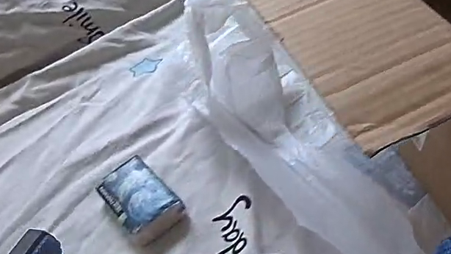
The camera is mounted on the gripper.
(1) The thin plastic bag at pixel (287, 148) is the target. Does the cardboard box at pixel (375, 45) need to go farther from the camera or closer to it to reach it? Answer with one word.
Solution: Farther.
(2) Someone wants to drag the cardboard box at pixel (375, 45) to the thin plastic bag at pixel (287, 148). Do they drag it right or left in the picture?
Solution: Left.
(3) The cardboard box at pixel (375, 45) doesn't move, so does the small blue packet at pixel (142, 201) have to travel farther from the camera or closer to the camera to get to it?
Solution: Closer.
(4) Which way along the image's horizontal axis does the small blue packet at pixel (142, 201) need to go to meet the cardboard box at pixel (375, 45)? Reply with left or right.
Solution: Right.
